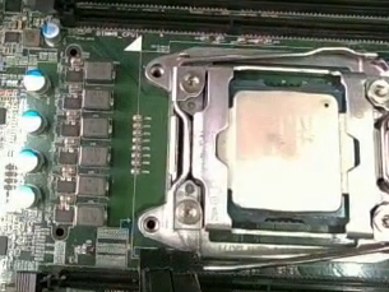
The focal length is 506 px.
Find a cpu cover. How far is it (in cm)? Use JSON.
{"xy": [286, 71], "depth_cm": 18.8}
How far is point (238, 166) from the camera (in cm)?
17.7
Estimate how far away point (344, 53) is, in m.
0.191
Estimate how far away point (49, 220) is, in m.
0.180
